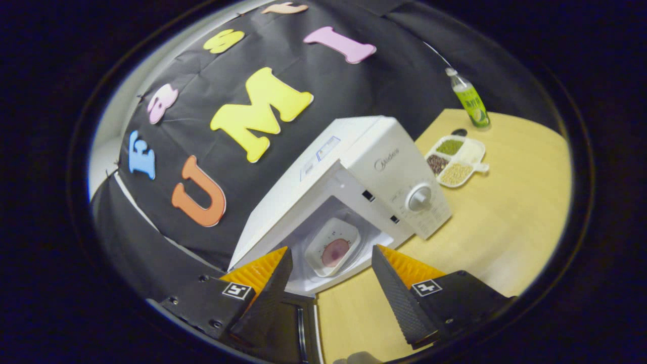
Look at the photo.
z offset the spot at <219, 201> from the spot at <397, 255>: 0.456 metres.
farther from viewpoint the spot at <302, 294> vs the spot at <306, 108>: The spot at <306, 108>.
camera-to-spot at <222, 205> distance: 0.576 metres.
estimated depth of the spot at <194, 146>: 0.497 metres.
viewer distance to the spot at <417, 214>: 0.202 metres.
